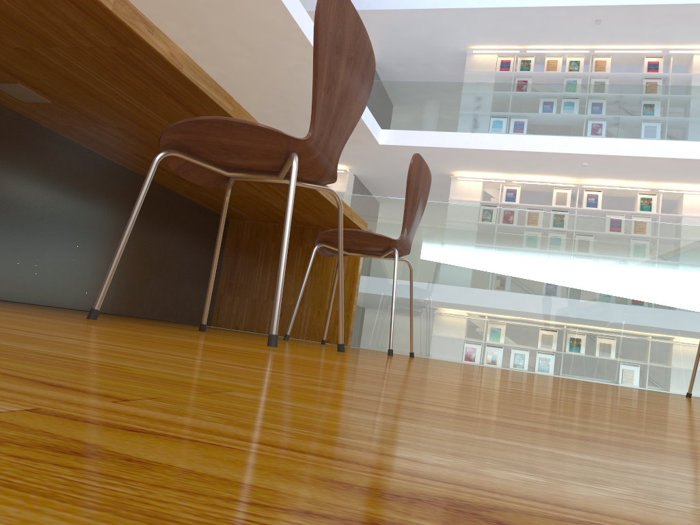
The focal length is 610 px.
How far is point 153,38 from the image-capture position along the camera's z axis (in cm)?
124

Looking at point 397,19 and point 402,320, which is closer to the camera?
point 402,320

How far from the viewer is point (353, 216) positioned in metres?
2.74

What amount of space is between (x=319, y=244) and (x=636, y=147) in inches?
259

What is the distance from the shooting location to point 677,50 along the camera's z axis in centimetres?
858

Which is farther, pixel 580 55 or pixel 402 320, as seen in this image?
pixel 580 55

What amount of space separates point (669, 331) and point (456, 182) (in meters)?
6.69

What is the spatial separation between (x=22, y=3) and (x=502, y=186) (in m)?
8.61

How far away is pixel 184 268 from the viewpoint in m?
2.77

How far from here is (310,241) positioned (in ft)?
9.84

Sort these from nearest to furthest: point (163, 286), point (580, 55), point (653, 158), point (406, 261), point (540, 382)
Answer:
1. point (540, 382)
2. point (406, 261)
3. point (163, 286)
4. point (653, 158)
5. point (580, 55)

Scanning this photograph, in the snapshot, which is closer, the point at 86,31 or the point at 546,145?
the point at 86,31

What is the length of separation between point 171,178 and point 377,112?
6.52 m

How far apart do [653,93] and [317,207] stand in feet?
22.0

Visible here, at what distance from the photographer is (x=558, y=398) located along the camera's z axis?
0.61 meters

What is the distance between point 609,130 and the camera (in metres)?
7.68

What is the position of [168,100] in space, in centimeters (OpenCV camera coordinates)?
(-46, -41, 153)

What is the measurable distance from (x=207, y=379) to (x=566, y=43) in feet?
32.0

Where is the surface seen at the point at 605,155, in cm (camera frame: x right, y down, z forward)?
(319, -134, 757)

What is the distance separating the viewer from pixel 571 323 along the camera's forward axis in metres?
2.80

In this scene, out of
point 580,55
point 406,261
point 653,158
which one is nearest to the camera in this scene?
point 406,261

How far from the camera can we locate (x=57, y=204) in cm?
200

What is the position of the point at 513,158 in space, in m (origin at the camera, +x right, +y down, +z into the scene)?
(2.20, -1.40, 8.15)
